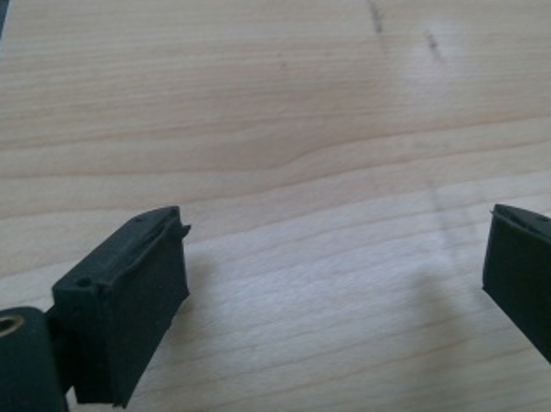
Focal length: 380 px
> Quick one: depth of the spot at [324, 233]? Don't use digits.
Twelve centimetres
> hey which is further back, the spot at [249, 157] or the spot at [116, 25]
The spot at [116, 25]
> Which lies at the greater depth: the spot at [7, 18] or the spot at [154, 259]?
The spot at [7, 18]
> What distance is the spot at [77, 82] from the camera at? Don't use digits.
Fourteen centimetres
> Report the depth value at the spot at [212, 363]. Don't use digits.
Ten centimetres
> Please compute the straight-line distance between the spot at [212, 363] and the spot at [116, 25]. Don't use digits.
Fourteen centimetres
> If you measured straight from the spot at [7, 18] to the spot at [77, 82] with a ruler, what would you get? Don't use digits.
Five centimetres
